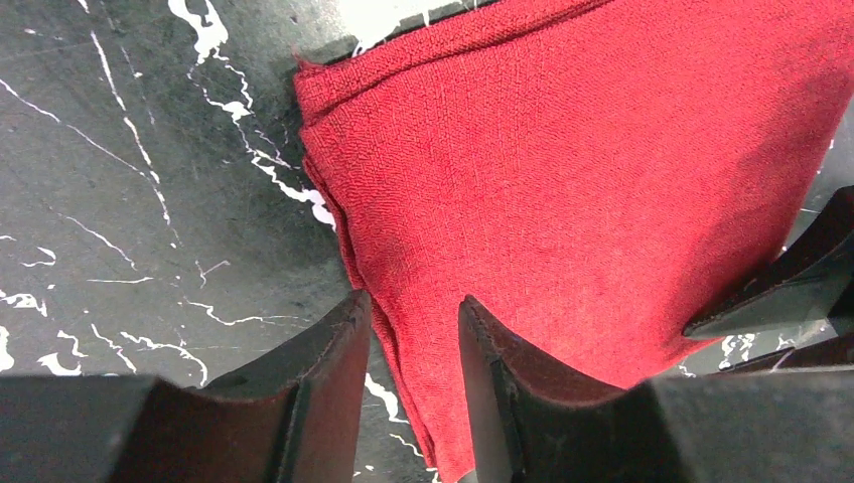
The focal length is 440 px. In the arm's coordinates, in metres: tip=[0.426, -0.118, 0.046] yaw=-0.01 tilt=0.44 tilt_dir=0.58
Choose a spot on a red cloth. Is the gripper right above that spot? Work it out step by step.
Red cloth: pixel (564, 148)
Where the gripper would land: (389, 257)
Offset right in the image: about 0.073 m
Offset up in the image: about 0.034 m
Image right, in the arm's axes = (cos(yaw), sin(yaw)) = (cos(-0.01), sin(-0.01)) = (1.000, -0.010)
Image up, in the arm's axes = (-sin(yaw), cos(yaw)) = (0.010, 1.000)
Move = offset right * image right + offset up * image up = 0.073 * (1.000, -0.010) + 0.034 * (0.010, 1.000) = (0.073, 0.033) m
Goal = tip + move = (0.426, -0.118) + (0.073, 0.033) = (0.499, -0.085) m
Distance to move = sqrt(0.073^2 + 0.033^2) = 0.080 m
Lined up (within 0.02 m)? 0.080 >= 0.02, so no
